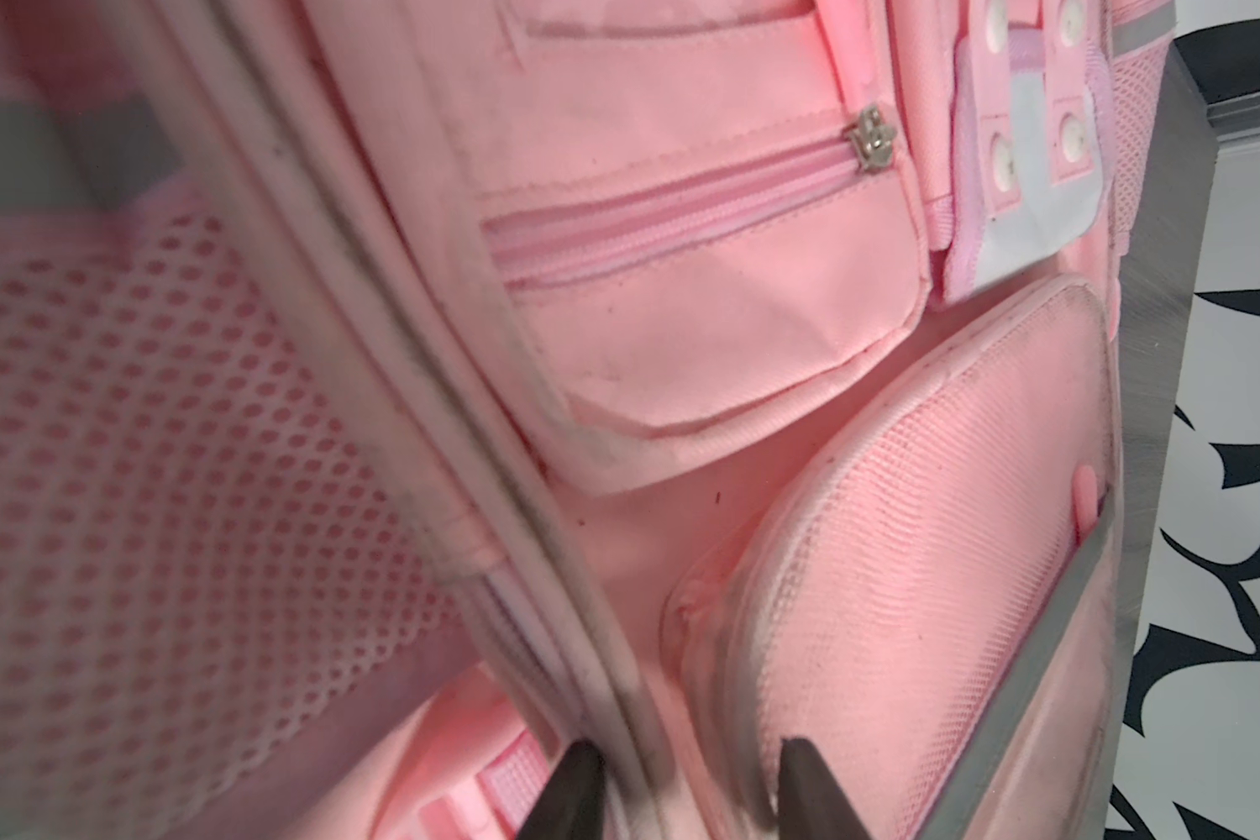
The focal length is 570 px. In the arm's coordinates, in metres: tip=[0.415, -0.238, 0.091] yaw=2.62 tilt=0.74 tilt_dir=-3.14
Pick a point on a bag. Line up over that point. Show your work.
Bag: at (627, 742)
Spot straight below the gripper: (679, 785)
Gap right in the image: about -0.010 m
Gap up in the image: about 0.010 m
Image right, in the arm's axes = (cos(yaw), sin(yaw)) = (cos(2.62), sin(2.62)) = (-0.867, 0.498)
Image up, in the arm's axes = (-sin(yaw), cos(yaw)) = (-0.498, -0.867)
Move = gap right * image right + gap up * image up = -0.010 * (-0.867, 0.498) + 0.010 * (-0.498, -0.867) = (0.004, -0.014) m
Goal = tip + move = (0.415, -0.238) + (0.004, -0.014) = (0.419, -0.252) m
Length of the move = sqrt(0.004^2 + (-0.014)^2) = 0.015 m
Already lined up (within 0.02 m)? 0.015 < 0.02, so yes
